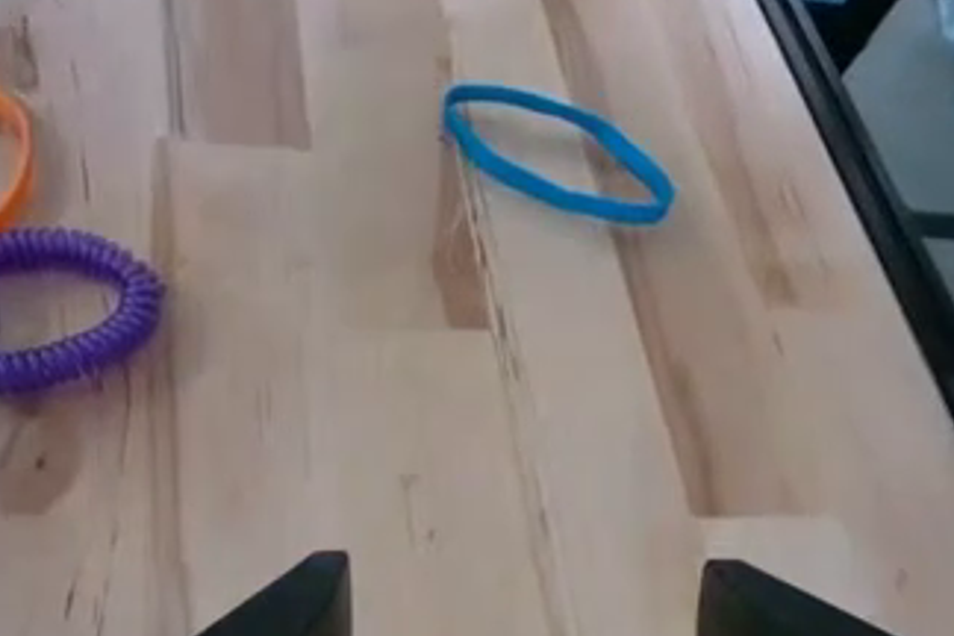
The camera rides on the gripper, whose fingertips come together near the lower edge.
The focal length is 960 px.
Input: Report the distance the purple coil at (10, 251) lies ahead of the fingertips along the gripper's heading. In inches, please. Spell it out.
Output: five inches
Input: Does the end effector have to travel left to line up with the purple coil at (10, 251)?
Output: yes
